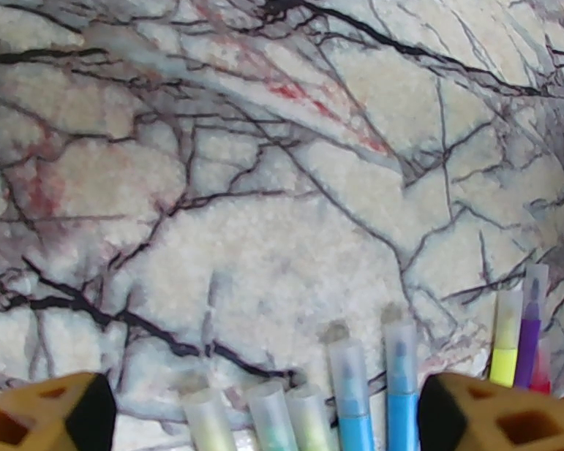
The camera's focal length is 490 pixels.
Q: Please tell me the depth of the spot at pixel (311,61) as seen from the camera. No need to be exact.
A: About 8 inches from the camera.
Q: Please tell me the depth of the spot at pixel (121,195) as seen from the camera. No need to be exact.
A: About 7 inches from the camera.
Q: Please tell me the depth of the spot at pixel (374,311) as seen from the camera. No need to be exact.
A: About 9 inches from the camera.
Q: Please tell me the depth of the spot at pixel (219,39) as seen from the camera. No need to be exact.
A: About 7 inches from the camera.
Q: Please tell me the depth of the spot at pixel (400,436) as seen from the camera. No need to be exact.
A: About 9 inches from the camera.
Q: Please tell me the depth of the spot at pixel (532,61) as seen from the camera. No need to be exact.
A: About 12 inches from the camera.
